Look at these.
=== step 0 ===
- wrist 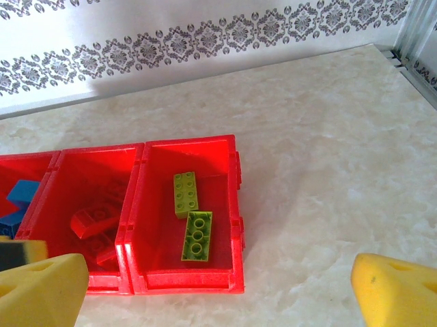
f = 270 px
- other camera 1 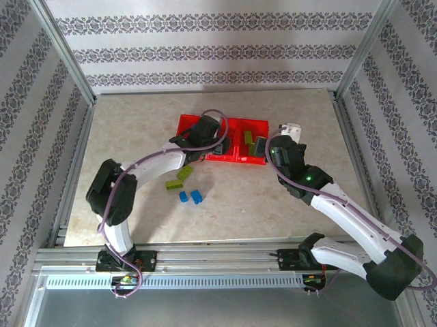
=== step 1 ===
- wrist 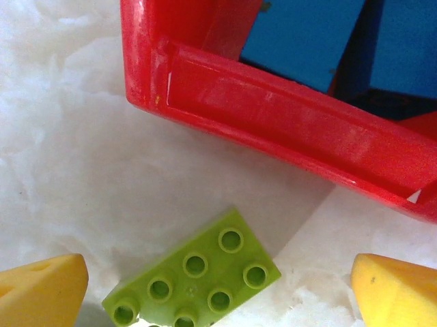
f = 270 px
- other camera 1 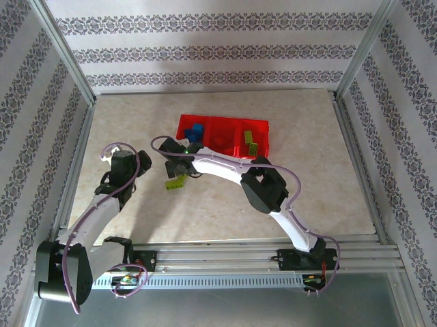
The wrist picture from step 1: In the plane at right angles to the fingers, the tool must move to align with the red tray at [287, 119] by 0.021 m to the right and 0.049 m up.
